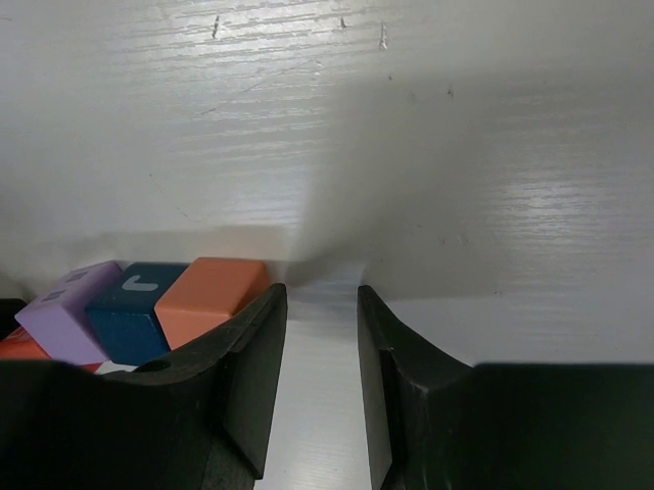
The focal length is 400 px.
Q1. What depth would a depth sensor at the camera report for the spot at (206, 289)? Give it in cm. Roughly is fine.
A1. 14

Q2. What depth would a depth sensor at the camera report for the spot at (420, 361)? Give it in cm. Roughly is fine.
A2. 8

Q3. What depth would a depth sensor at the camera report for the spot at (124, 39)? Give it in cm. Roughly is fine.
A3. 12

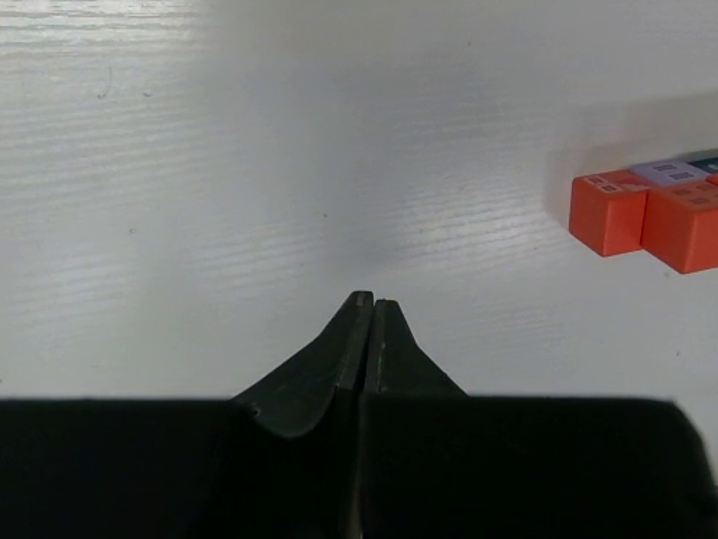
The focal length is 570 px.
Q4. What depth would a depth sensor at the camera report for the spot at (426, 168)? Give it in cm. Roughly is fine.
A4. 25

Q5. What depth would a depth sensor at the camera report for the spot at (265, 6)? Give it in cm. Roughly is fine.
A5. 21

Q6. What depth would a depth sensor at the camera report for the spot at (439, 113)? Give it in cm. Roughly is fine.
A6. 24

